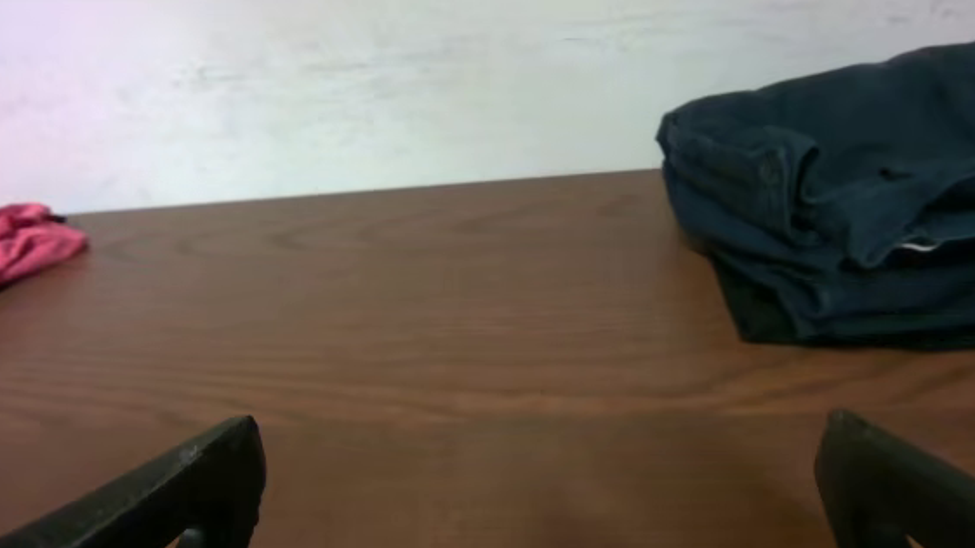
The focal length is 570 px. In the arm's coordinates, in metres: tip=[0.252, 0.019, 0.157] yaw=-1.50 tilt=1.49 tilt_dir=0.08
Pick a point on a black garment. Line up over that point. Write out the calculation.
Black garment: pixel (882, 190)
Where the gripper would land: below the image
Error right in the image: about 0.171 m
Error up in the image: about 0.205 m
Image right, in the arm's axes = (cos(yaw), sin(yaw)) = (cos(-1.50), sin(-1.50)) = (0.071, -0.997)
Image up, in the arm's axes = (-sin(yaw), cos(yaw)) = (0.997, 0.071)
Move = error right * image right + error up * image up = 0.171 * (0.071, -0.997) + 0.205 * (0.997, 0.071) = (0.217, -0.156) m
Goal = tip + move = (0.252, 0.019) + (0.217, -0.156) = (0.469, -0.137) m
Length of the move = sqrt(0.217^2 + (-0.156)^2) = 0.267 m
Lined up to begin with (within 0.02 m)? 0.267 >= 0.02, so no
